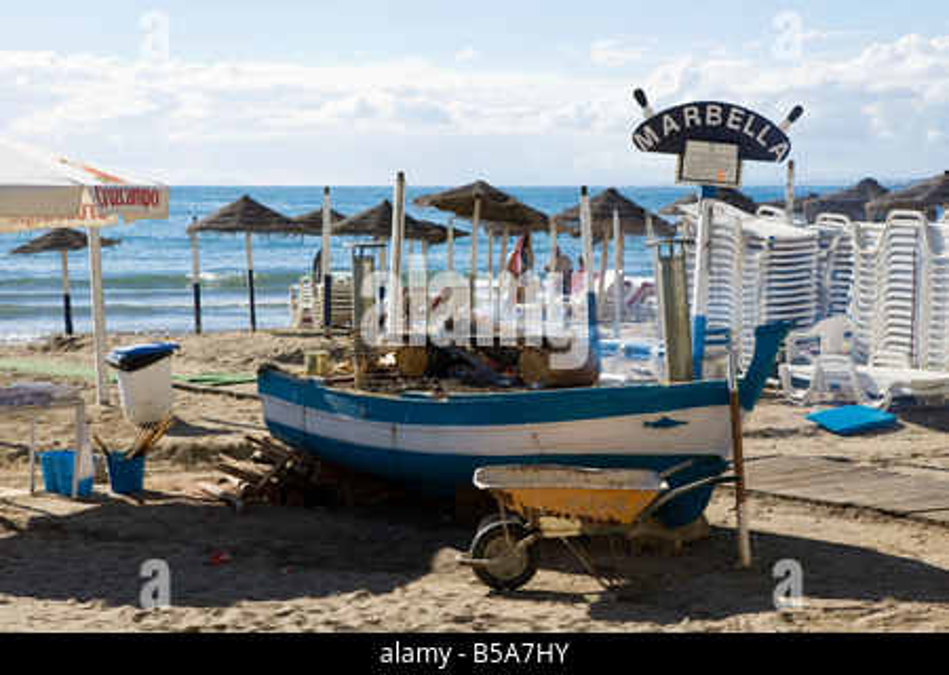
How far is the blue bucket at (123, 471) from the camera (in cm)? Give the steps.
Edges: (124, 453), (124, 495)
Physical span ≈ 33.3 cm
Span in pixels = 495 − 453 = 42 px
Focal length ≈ 1270 px
Distance from the camera = focal length × physical span / span in pixels = 1270 × 33.3 / 42 = 1006.9 cm
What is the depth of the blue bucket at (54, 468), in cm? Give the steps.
Edges: (56, 449), (56, 493)
Physical span ≈ 34.6 cm
Span in pixels = 493 − 449 = 44 px
Distance from the camera = focal length × physical span / span in pixels = 1270 × 34.6 / 44 = 998.7 cm
